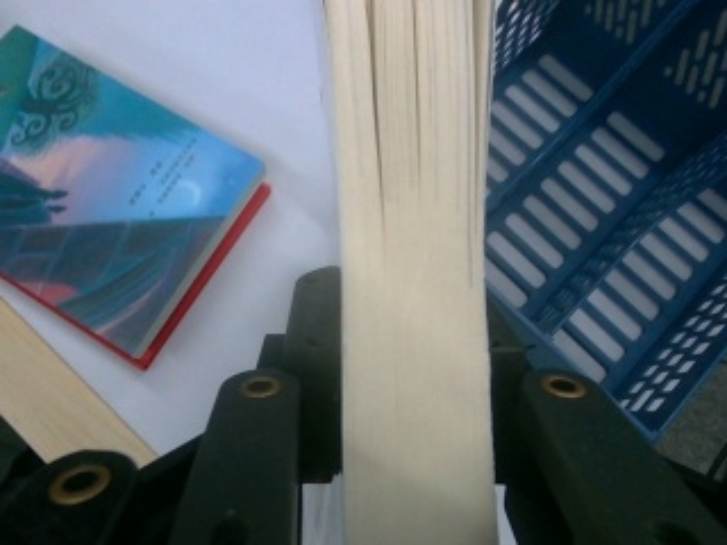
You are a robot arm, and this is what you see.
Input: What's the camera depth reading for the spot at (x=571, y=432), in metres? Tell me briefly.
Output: 0.064 m, roughly.
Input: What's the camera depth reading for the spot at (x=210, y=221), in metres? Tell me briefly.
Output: 0.351 m, roughly.
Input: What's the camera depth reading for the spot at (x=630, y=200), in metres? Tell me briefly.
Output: 0.433 m, roughly.
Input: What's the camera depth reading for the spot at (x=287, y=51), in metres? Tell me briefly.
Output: 0.446 m, roughly.
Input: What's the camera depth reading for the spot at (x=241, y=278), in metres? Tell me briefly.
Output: 0.389 m, roughly.
